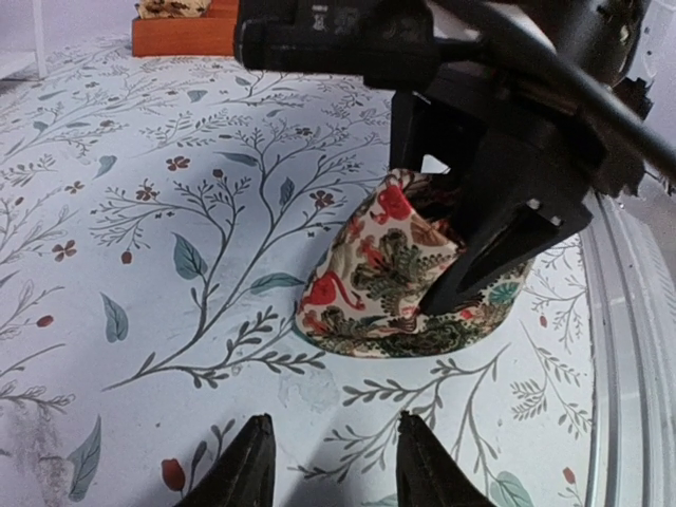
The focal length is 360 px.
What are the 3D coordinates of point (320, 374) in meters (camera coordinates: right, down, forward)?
(-0.005, 0.048, 0.132)

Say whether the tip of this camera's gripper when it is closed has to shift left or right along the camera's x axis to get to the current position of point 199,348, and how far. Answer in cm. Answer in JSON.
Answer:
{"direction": "left", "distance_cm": 5.2}

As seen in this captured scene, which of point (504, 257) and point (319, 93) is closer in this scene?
point (504, 257)

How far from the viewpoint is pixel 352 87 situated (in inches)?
15.04

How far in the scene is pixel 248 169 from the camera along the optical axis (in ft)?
0.721

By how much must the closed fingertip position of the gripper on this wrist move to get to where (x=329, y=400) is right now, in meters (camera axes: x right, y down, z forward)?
(-0.002, 0.004, 0.031)

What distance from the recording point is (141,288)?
140 millimetres

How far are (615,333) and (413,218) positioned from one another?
0.182 meters

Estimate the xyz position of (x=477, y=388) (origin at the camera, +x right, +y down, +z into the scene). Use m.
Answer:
(0.062, 0.060, 0.139)

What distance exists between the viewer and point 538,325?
17.2cm

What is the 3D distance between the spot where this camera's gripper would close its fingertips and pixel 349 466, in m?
0.027

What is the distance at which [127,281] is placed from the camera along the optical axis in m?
0.141

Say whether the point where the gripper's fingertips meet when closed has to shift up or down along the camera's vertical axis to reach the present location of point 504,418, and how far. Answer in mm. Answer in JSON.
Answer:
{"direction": "down", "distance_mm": 20}

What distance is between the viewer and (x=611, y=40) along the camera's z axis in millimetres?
88

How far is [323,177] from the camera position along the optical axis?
22.9cm

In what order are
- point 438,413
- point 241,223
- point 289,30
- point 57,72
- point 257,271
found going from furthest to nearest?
point 57,72 → point 241,223 → point 257,271 → point 438,413 → point 289,30

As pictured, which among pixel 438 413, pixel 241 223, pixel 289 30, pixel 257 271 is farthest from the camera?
pixel 241 223

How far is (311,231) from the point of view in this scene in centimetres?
18.9

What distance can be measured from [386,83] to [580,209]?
94mm

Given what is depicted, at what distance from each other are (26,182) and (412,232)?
232mm

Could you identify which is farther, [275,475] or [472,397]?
[472,397]

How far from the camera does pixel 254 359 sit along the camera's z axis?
0.131 m

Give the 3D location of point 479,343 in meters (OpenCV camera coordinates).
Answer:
(0.068, 0.045, 0.156)

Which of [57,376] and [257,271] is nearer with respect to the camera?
[57,376]

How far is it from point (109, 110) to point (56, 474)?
27.6 centimetres

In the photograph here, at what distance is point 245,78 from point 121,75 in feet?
0.454

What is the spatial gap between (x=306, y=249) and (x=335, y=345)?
5.7 centimetres
